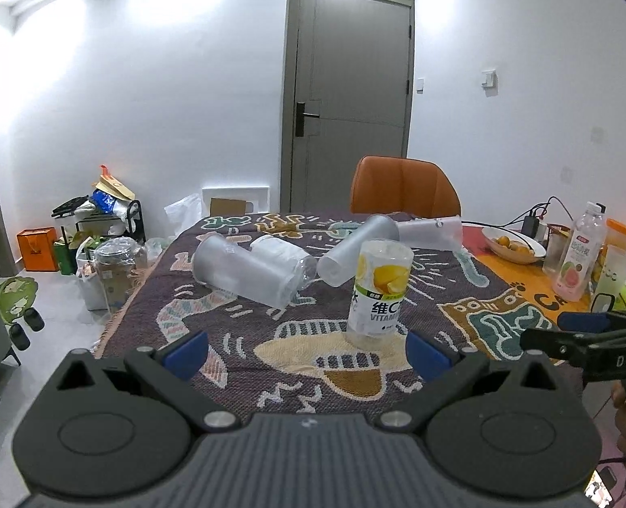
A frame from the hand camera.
Operator: If I'm looking through this camera, how far away is the spot at pixel (259, 493)? Use cm. Format: JSON
Robot: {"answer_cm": 3.8}
Operator: Seen from the camera, which is farther off, the spot at pixel (270, 282) or the spot at pixel (224, 360)? Format: JSON
Robot: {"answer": "spot at pixel (270, 282)"}
Operator: Can you tell me whether the spot at pixel (70, 306) or the spot at pixel (487, 254) is closer to the camera? Format: JSON
Robot: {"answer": "spot at pixel (487, 254)"}
Operator: Which sits in front relative to the camera, the spot at pixel (525, 262) or the spot at pixel (131, 140)? Format: JSON
Robot: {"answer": "spot at pixel (525, 262)"}
Operator: Between the spot at pixel (70, 306) and the spot at pixel (131, 140), what's the distance? Use cm. Format: JSON
Robot: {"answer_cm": 114.8}
